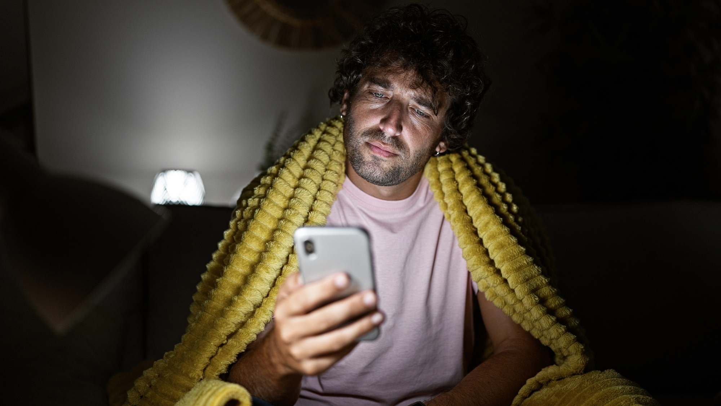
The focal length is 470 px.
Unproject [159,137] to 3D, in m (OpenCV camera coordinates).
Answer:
(-1.16, -0.38, 2.69)

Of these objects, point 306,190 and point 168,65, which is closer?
point 306,190

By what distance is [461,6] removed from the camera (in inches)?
107

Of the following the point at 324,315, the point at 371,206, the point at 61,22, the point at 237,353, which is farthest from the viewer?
the point at 61,22

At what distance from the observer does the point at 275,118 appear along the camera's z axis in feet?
9.05

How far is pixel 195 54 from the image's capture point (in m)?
2.65

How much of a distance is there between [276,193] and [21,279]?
0.80 metres

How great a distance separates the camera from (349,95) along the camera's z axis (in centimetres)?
138

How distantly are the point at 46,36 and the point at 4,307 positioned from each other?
2000 millimetres

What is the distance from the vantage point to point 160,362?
42.1 inches

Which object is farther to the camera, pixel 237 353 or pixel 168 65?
pixel 168 65

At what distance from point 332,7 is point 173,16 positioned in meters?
0.89

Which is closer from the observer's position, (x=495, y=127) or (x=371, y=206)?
(x=371, y=206)

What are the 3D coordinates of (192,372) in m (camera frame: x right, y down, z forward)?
(-0.36, 0.36, 0.99)

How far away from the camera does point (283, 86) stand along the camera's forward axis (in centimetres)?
275

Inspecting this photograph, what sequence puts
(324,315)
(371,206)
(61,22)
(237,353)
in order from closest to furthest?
1. (324,315)
2. (237,353)
3. (371,206)
4. (61,22)

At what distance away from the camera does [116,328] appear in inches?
52.3

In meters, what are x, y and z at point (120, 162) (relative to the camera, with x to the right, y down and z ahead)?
(-1.38, -0.23, 2.69)

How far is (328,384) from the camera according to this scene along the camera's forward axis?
1.15m

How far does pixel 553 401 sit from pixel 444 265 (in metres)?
0.40

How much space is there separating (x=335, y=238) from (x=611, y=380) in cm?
71

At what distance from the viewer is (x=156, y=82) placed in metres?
2.64

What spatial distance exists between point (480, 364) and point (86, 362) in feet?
3.19
